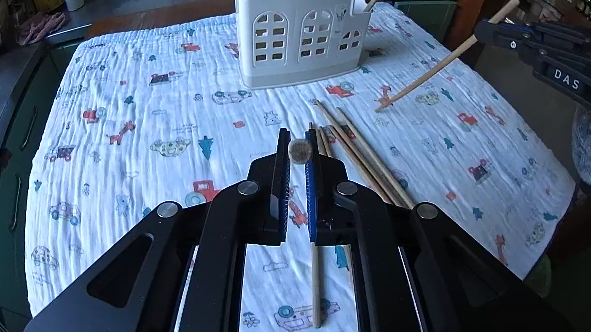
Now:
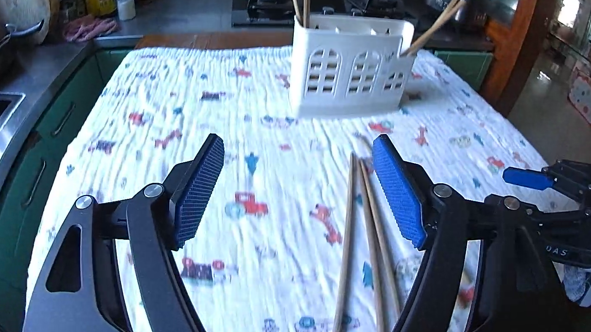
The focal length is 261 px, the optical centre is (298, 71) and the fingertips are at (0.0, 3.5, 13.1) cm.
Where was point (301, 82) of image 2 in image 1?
[248, 52]
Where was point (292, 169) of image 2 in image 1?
[248, 147]
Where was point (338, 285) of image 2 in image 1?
[311, 270]
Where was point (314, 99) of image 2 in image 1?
[264, 68]
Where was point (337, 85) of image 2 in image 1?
[287, 51]
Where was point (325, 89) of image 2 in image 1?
[274, 57]
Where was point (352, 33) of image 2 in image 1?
out of view
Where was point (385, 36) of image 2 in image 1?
out of view
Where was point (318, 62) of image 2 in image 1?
[263, 28]
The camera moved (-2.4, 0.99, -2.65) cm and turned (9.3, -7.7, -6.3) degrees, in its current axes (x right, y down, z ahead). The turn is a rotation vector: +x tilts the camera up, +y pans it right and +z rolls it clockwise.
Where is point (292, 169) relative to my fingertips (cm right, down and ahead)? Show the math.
In image 1: (248, 147)
Lens distortion: too large to triangulate
Depth by eye: about 30.3 cm
Right of the camera: about -0.8 cm
Down from the camera: about 11.9 cm
Offset = (right, down, depth) - fingertips = (-0.8, 11.9, 30.3) - (0.0, 3.5, 13.1) = (-0.8, 8.4, 17.2) cm
Between the fingers? no
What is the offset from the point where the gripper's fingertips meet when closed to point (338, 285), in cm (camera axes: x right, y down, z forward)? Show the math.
In image 1: (311, 270)
Lens distortion: too large to triangulate
Depth by eye: about 17.8 cm
Right of the camera: about 3.7 cm
Down from the camera: about 19.8 cm
Offset = (right, down, depth) - fingertips = (3.7, 19.8, 17.8) - (0.0, 3.5, 13.1) = (3.7, 16.3, 4.7) cm
Between the fingers? no
